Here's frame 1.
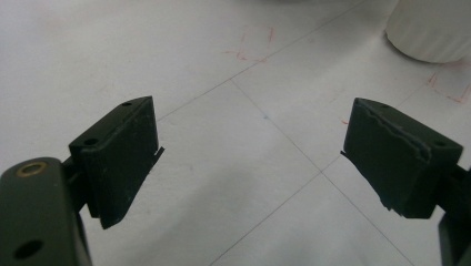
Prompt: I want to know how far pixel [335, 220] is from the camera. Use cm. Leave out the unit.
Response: 13

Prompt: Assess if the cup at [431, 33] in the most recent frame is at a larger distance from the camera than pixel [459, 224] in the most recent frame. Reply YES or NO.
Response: YES

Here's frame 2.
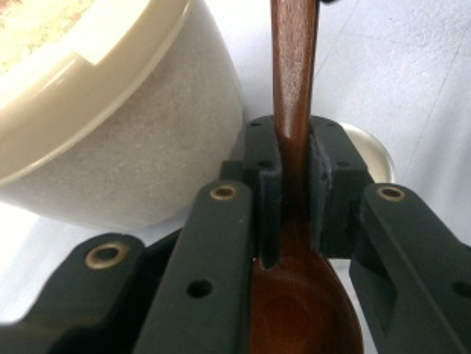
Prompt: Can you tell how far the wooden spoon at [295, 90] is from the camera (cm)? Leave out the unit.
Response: 10

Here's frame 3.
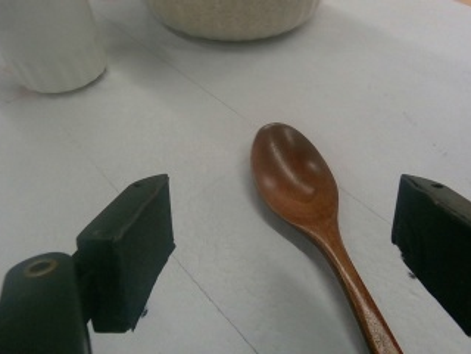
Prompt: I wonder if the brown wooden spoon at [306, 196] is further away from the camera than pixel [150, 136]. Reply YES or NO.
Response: NO

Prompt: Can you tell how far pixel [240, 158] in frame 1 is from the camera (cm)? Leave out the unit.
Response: 15

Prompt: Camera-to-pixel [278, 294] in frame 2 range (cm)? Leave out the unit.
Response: 10

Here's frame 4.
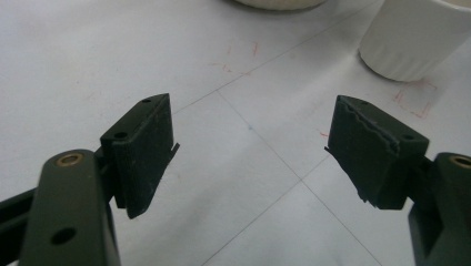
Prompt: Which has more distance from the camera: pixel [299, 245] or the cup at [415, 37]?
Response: cup at [415, 37]

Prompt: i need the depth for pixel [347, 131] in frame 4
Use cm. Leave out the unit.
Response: 10

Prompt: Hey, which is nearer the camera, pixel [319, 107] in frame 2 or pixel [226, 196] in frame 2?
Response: pixel [226, 196] in frame 2

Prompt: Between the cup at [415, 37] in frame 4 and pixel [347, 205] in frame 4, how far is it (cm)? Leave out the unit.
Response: 13

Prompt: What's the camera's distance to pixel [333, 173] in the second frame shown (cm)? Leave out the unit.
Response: 8

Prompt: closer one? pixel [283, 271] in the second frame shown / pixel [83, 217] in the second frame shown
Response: pixel [283, 271] in the second frame shown

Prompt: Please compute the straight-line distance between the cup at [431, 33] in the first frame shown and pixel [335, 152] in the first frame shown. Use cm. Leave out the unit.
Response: 11

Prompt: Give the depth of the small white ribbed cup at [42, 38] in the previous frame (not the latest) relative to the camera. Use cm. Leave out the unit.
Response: 20

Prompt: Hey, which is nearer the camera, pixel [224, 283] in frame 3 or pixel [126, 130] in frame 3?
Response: pixel [224, 283] in frame 3

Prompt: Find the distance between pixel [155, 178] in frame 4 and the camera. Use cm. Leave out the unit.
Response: 9

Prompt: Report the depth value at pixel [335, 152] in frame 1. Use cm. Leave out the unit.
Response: 15

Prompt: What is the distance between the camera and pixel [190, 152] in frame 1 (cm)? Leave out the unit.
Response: 15

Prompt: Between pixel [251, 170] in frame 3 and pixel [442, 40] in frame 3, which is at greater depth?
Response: pixel [442, 40] in frame 3

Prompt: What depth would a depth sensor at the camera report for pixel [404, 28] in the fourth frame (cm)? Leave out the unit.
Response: 17

